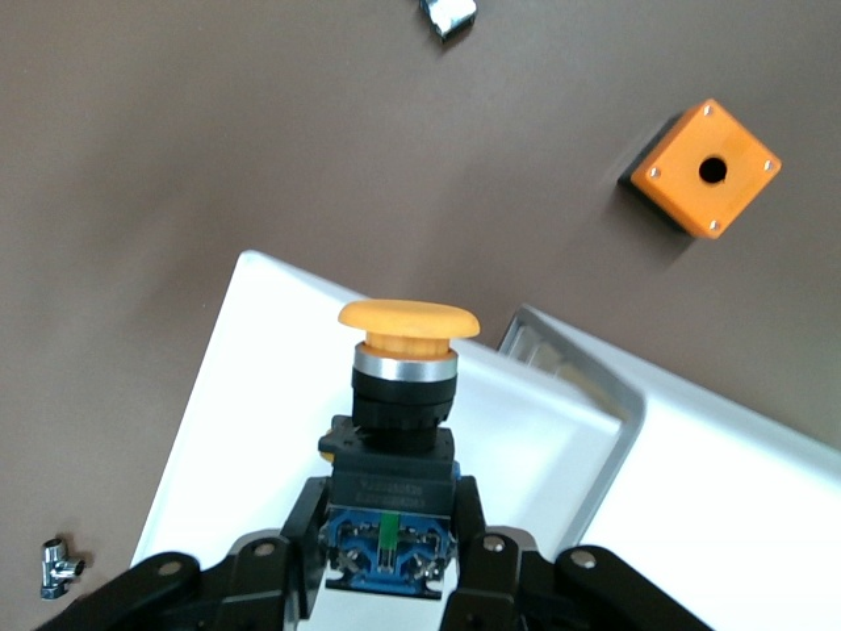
[request] width of the orange box?
1: 0.087 m 2: 0.054 m
[reply] 1
[request] Could you estimate how far the orange box is from the camera?
1: 1.024 m 2: 0.635 m 3: 0.394 m
[reply] 3
